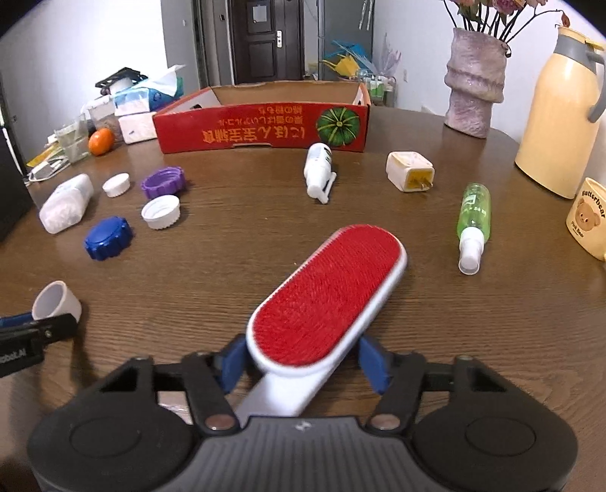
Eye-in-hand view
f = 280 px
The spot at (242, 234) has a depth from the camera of 243 mm.
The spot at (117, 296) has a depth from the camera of 196 mm.
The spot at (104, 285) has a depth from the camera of 205 mm.
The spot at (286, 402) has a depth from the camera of 104 mm.
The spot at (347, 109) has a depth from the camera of 317 mm.
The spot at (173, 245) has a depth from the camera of 237 mm.
